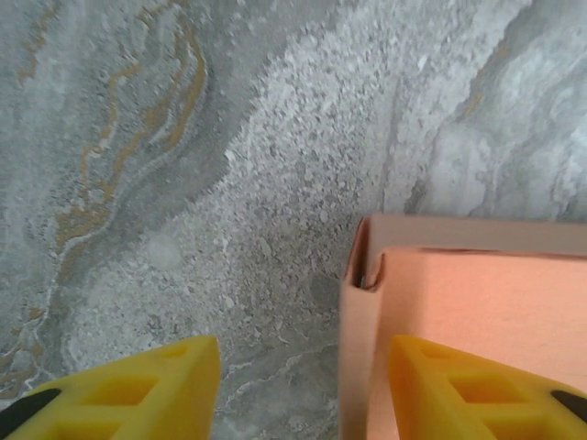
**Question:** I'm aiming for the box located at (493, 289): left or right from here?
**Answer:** right

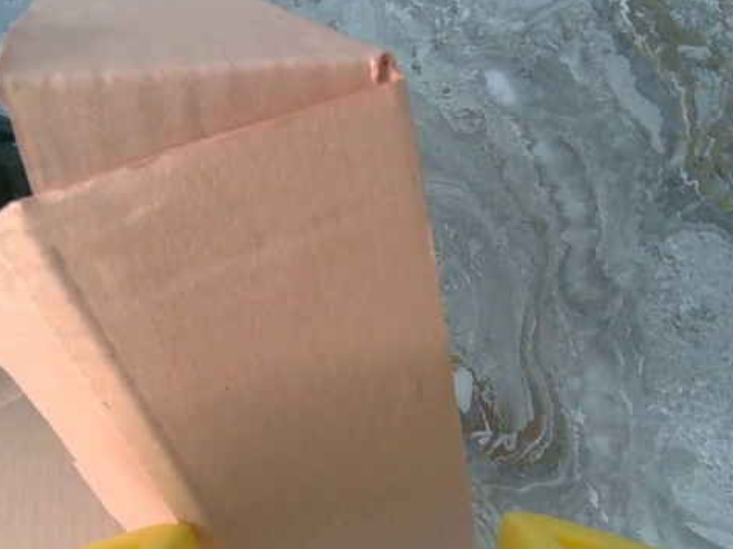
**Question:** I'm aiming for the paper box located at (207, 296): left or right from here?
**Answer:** left

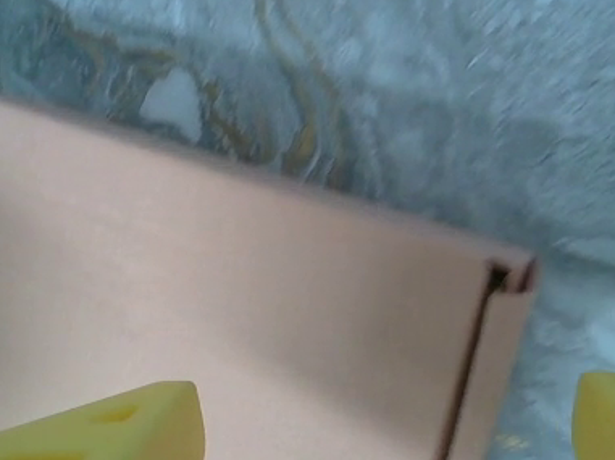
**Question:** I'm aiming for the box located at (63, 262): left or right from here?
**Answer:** left

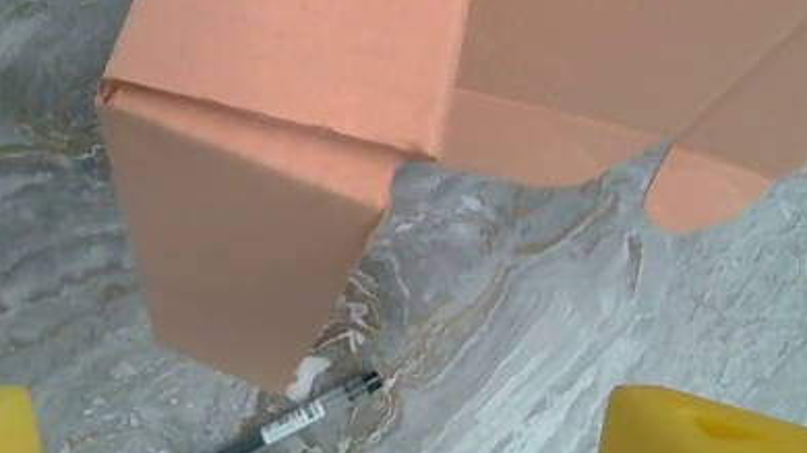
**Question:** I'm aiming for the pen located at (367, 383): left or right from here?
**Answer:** right

